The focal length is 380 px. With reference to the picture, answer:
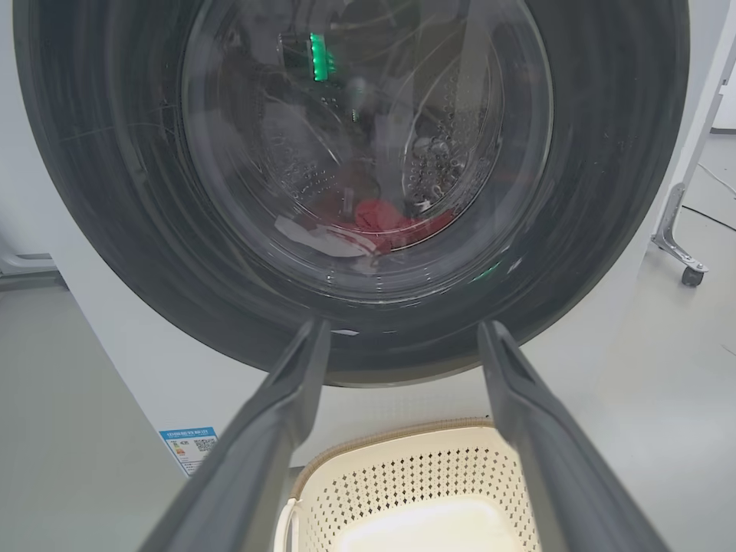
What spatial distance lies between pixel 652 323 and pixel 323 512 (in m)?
0.788

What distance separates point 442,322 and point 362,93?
0.717ft

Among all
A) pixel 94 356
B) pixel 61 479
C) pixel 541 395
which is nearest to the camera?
pixel 541 395

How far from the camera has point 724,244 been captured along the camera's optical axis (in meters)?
1.053

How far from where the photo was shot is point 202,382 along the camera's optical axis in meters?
0.413

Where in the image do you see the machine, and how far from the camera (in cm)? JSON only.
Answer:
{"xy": [600, 327], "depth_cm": 41.0}

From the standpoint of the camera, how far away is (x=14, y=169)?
11.47 inches

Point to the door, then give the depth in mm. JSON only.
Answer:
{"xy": [112, 192], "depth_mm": 280}

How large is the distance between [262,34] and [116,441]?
62.4 centimetres

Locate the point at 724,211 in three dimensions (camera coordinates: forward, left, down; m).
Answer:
(1.263, -1.353, -0.253)

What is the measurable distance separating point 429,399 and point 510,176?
277 millimetres

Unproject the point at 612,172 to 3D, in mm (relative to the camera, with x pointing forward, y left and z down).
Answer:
(280, -194, -83)

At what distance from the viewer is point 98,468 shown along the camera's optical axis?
56.5 cm

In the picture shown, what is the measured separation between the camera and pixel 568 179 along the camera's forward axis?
0.293 metres

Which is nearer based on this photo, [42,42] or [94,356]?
[42,42]

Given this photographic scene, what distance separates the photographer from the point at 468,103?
335 millimetres

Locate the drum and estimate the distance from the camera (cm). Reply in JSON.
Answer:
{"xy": [355, 113], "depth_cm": 35.1}

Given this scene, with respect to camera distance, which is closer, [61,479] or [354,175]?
[354,175]

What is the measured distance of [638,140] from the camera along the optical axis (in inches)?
10.39

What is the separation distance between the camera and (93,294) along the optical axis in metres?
0.352
